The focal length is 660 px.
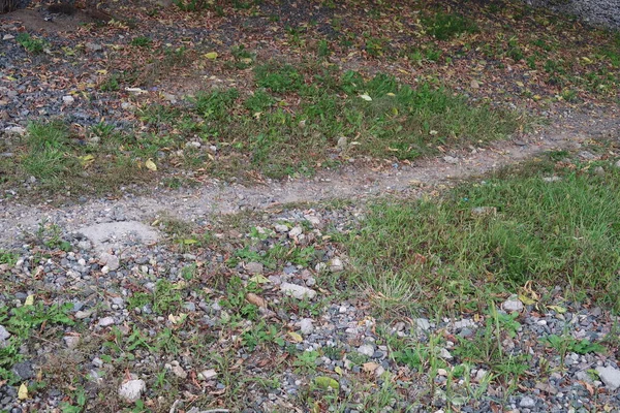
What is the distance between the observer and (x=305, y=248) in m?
4.22

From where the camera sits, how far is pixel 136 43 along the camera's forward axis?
274 inches

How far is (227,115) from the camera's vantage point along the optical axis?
5949mm

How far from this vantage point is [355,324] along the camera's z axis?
361 cm

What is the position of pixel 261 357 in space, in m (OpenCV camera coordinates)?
(-0.24, 0.76, 3.31)

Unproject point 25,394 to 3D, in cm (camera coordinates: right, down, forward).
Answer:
(-125, 83, 290)

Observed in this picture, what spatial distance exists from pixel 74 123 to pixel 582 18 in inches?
375

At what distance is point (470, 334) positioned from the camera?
11.7ft

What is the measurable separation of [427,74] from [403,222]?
3685mm

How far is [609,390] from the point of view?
324 cm

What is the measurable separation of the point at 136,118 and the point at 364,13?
14.4ft

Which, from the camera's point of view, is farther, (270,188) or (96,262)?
(270,188)

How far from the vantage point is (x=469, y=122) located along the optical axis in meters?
6.60

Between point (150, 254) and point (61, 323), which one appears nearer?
point (61, 323)

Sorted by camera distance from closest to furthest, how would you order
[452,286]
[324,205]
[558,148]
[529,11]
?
[452,286]
[324,205]
[558,148]
[529,11]

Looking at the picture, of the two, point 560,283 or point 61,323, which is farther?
point 560,283

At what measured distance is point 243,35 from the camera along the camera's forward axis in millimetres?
7699

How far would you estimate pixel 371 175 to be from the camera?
5.61m

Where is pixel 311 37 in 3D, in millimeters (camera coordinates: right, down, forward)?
(19, -2034, 7914)

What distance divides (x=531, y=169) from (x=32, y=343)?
4356mm

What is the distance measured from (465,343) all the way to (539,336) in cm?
46

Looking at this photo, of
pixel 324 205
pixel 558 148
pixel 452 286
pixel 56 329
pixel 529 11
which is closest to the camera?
pixel 56 329

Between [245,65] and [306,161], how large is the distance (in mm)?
1836
